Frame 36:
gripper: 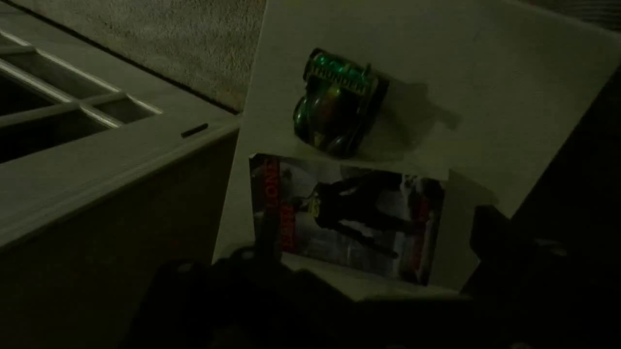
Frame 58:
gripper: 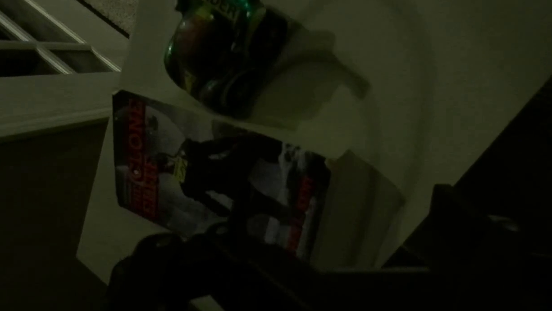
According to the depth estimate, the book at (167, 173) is 0.249 m from the camera.
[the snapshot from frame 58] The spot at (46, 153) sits 0.595 m from the camera.
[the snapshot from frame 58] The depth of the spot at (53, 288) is 0.401 m.
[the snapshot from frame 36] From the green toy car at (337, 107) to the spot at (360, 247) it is 0.135 m.
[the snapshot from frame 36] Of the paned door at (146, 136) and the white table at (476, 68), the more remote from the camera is the paned door.
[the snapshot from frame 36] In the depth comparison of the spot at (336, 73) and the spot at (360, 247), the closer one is the spot at (336, 73).
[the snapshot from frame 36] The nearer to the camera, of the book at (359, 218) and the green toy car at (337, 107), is the green toy car.
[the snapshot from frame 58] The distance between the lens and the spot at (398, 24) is 0.185 m.
